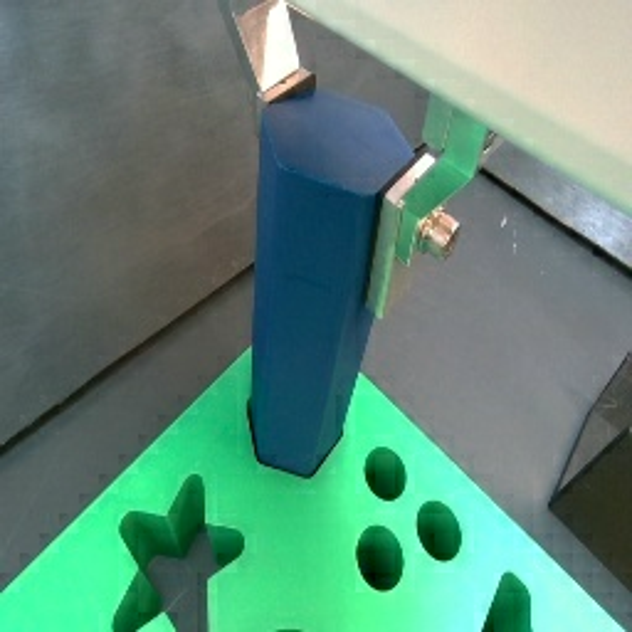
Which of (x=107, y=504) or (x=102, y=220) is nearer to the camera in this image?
(x=107, y=504)

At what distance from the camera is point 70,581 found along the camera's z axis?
15.3 cm

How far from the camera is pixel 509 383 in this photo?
290mm

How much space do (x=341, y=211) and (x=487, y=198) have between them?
362 mm

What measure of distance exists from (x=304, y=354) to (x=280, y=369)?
0.51 inches

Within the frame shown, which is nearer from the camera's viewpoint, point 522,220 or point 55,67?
point 55,67

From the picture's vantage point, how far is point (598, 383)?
297 mm

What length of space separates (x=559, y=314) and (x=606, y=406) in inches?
3.07

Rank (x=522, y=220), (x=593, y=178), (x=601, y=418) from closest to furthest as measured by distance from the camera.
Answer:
(x=593, y=178) → (x=601, y=418) → (x=522, y=220)

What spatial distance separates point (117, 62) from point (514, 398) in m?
0.333

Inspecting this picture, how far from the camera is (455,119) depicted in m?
0.091

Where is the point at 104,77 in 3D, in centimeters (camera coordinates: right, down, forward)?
(-13.6, -12.1, 25.6)

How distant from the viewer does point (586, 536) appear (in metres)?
0.230

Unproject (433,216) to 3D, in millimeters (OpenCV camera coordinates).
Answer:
(34, -21, 105)

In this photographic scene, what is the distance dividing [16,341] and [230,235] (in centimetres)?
15.1

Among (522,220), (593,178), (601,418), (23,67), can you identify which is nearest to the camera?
(593,178)

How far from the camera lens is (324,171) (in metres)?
0.109

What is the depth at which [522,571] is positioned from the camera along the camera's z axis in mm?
168

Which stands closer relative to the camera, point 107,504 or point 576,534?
point 107,504

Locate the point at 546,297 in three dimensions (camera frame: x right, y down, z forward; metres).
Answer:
(0.212, -0.014, 0.342)

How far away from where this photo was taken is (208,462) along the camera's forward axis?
0.601 feet

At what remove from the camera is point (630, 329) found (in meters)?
0.330

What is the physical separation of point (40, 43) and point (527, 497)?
0.372 meters
